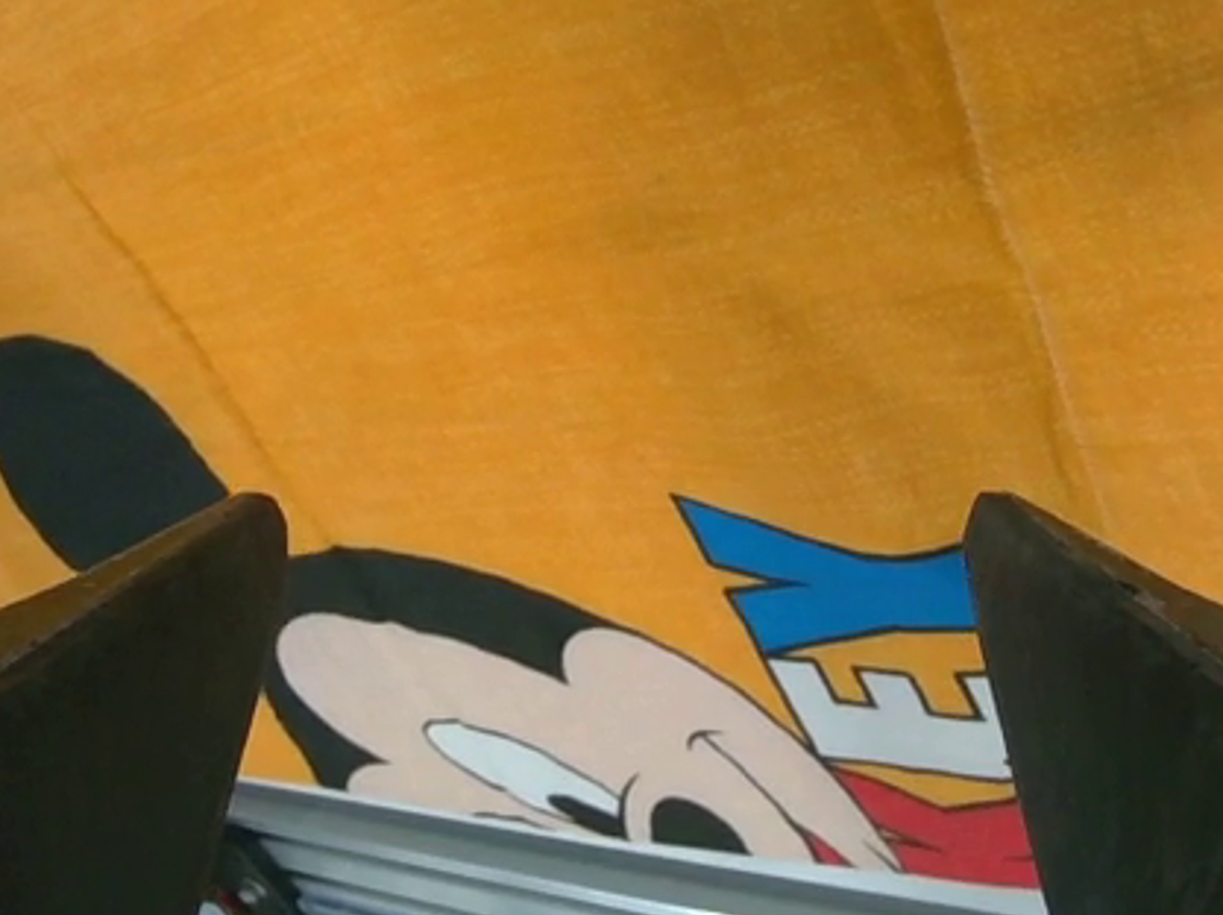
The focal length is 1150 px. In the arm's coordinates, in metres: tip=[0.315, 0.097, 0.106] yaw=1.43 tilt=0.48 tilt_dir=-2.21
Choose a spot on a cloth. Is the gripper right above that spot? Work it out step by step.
Cloth: at (596, 80)
Spot straight below the gripper: (830, 197)
Error right in the image ~ -0.048 m
Error up in the image ~ 0.014 m
Image right, in the arm's axes = (cos(yaw), sin(yaw)) = (cos(1.43), sin(1.43)) = (0.140, 0.990)
Image up, in the arm's axes = (-sin(yaw), cos(yaw)) = (-0.990, 0.140)
Move = error right * image right + error up * image up = -0.048 * (0.140, 0.990) + 0.014 * (-0.990, 0.140) = (-0.021, -0.046) m
Target = tip + move = (0.315, 0.097) + (-0.021, -0.046) = (0.294, 0.051) m
Distance to move = sqrt((-0.021)**2 + (-0.046)**2) = 0.051 m
Lined up (within 0.02 m)? 0.051 >= 0.02, so no
